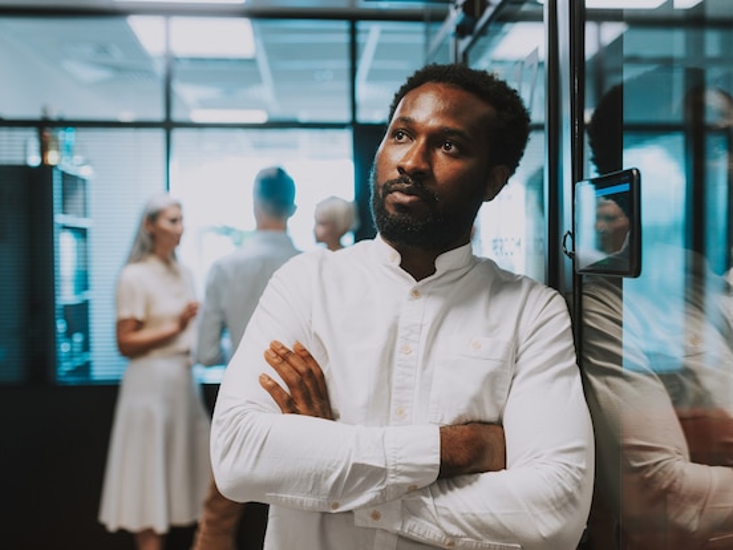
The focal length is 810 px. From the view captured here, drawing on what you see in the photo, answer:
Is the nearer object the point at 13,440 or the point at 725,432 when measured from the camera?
the point at 725,432

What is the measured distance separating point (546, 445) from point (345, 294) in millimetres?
453

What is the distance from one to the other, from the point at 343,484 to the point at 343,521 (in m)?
0.15

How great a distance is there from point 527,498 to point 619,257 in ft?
1.43

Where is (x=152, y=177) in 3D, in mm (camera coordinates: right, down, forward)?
(-1035, -471, 3944)

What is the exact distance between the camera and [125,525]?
11.8 ft

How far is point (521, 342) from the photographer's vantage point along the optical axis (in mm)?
1452

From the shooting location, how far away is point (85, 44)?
405 centimetres

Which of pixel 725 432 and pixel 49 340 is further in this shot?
pixel 49 340

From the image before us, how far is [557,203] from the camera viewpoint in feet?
5.79

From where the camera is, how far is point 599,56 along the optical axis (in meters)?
1.58

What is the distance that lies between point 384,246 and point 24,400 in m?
2.98

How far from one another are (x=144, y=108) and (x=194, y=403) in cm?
145

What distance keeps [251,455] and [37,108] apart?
316 cm

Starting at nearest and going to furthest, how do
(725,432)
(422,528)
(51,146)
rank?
(725,432) → (422,528) → (51,146)

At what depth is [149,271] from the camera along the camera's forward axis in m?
3.56

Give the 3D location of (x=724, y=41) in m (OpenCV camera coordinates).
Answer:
(0.47, -0.31, 1.07)

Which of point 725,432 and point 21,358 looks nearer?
point 725,432

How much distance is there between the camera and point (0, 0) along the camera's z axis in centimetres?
390

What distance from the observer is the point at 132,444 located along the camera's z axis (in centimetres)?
355

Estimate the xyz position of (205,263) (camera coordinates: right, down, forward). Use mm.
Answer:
(-781, -55, 3956)

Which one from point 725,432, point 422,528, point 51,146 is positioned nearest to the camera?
point 725,432

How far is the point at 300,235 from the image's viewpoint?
3934 millimetres
